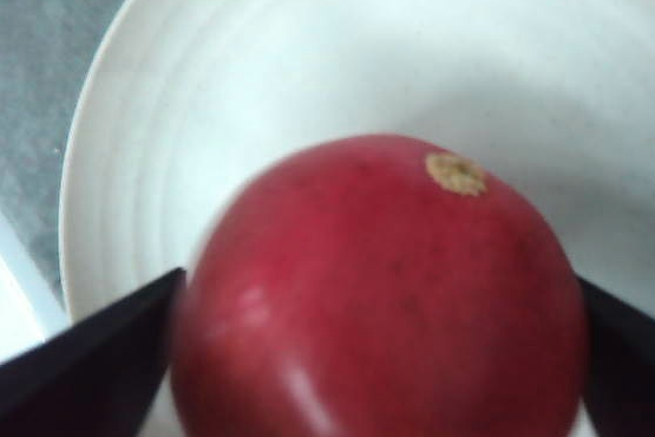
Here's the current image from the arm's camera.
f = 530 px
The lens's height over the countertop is 14cm.
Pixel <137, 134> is 2cm above the countertop.
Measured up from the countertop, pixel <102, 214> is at 2cm.
